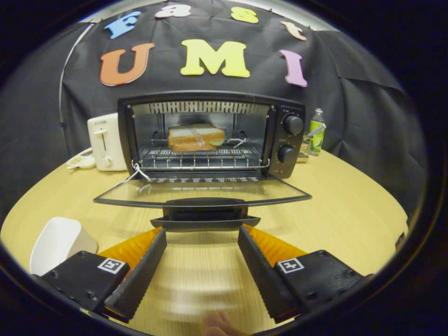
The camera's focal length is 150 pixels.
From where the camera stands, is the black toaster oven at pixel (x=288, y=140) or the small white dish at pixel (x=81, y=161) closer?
Pretty sure it's the black toaster oven.
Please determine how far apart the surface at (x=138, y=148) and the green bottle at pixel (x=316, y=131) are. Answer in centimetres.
47.2 cm
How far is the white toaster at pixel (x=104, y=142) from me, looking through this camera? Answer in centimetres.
I'd estimate 27.1 cm.
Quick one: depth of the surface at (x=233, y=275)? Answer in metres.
Depth: 0.120 m.
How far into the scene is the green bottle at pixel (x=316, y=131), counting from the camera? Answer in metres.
Looks like 0.396 m.
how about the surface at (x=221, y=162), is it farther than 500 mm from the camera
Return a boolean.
false
